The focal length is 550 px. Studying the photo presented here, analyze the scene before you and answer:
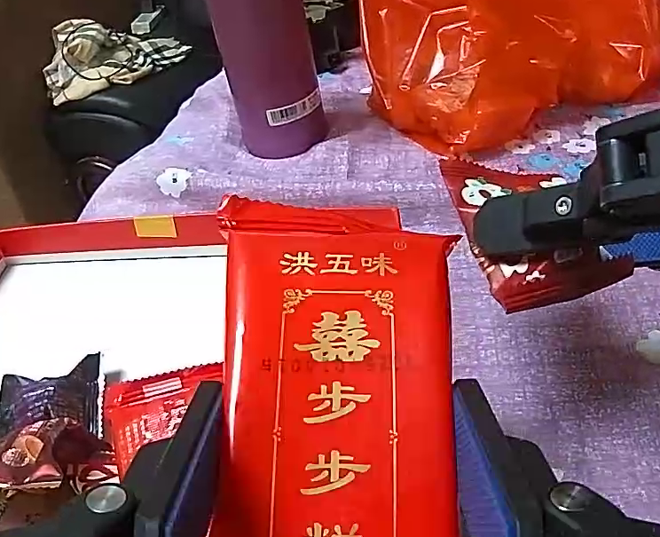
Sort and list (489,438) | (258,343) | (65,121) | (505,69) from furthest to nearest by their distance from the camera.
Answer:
1. (65,121)
2. (505,69)
3. (258,343)
4. (489,438)

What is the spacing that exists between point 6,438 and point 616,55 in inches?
16.96

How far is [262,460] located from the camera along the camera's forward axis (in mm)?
106

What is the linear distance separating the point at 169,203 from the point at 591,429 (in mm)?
274

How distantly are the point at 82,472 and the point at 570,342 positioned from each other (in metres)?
0.21

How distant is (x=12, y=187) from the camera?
1.17m

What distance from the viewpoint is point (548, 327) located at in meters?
0.24

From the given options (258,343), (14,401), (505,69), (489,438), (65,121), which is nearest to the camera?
(489,438)

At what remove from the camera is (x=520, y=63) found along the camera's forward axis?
12.67 inches

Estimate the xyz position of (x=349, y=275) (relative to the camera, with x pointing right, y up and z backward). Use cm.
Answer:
(0.4, -0.2, -12.6)

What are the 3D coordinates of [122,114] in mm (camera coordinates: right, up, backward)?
(-482, 353, -1172)

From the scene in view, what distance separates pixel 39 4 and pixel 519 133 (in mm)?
1282

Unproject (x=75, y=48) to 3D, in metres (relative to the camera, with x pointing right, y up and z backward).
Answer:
(-0.626, 0.534, -1.163)

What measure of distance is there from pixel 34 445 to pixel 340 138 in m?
0.28

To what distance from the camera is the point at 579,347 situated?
8.93 inches

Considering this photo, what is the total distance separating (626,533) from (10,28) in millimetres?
1397

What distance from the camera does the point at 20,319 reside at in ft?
0.92

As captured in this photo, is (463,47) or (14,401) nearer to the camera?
(14,401)

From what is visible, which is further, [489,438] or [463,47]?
[463,47]

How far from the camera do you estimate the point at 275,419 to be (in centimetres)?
11.0

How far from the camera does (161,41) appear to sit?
4.479 ft

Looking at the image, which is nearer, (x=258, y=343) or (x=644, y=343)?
(x=258, y=343)

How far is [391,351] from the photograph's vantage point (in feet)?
0.39
